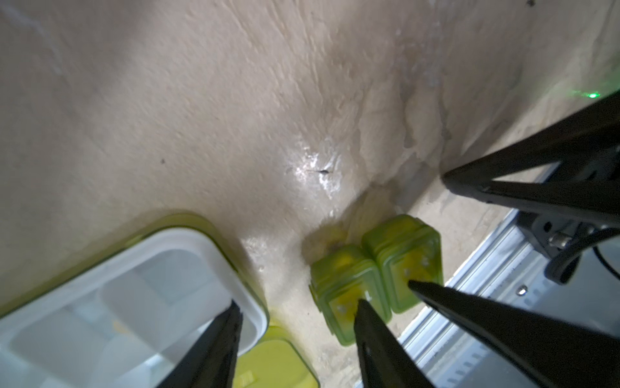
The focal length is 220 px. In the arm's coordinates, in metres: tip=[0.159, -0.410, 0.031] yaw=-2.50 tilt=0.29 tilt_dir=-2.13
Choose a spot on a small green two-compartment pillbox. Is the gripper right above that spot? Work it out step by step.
Small green two-compartment pillbox: at (372, 266)
Where the gripper would land: (291, 282)
Offset right in the picture ≈ 0.031 m
Offset up in the picture ≈ 0.018 m
Picture right, in the arm's axes = (cos(yaw), sin(yaw)) = (cos(-2.50), sin(-2.50)) = (-0.801, -0.598)
Picture up, in the arm's axes = (-sin(yaw), cos(yaw)) = (0.598, -0.801)
Move = offset right * picture right + offset up * picture up = 0.031 * (-0.801, -0.598) + 0.018 * (0.598, -0.801) = (-0.014, -0.033) m
New position = tip + move = (0.159, -0.410) + (-0.014, -0.033) = (0.145, -0.443) m
Distance to move = sqrt((-0.014)^2 + (-0.033)^2) = 0.036 m
Lined up (within 0.02 m)? 0.036 >= 0.02, so no
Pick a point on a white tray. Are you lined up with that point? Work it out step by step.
White tray: at (134, 285)
Where the gripper would land: (291, 282)
Offset right in the picture ≈ -0.063 m
Offset up in the picture ≈ 0.019 m
Picture right, in the arm's axes = (cos(yaw), sin(yaw)) = (cos(-2.50), sin(-2.50)) = (-0.801, -0.598)
Picture up, in the arm's axes = (-sin(yaw), cos(yaw)) = (0.598, -0.801)
Move = offset right * picture right + offset up * picture up = -0.063 * (-0.801, -0.598) + 0.019 * (0.598, -0.801) = (0.062, 0.022) m
New position = tip + move = (0.159, -0.410) + (0.062, 0.022) = (0.221, -0.388) m
Distance to move = sqrt(0.062^2 + 0.022^2) = 0.066 m
Lined up (within 0.02 m)? 0.066 >= 0.02, so no
